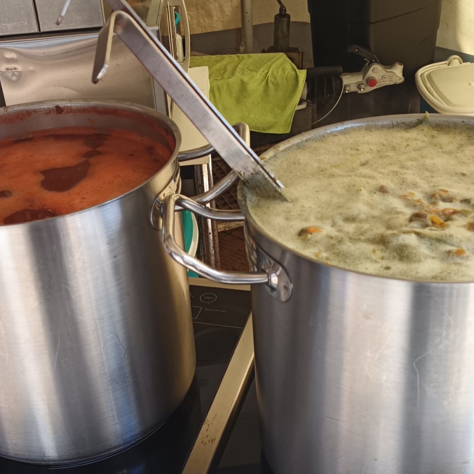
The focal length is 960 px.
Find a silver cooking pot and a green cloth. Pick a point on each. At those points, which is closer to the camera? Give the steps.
Silver cooking pot: pixel (49, 302), depth ~ 103.8 cm
Green cloth: pixel (255, 89), depth ~ 308.3 cm
Comparison: 103.8 < 308.3
Closer: silver cooking pot
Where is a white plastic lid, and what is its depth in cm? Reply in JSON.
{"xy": [469, 89], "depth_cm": 264.6}
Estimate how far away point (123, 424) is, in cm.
111.3
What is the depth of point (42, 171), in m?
1.204
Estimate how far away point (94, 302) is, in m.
1.051
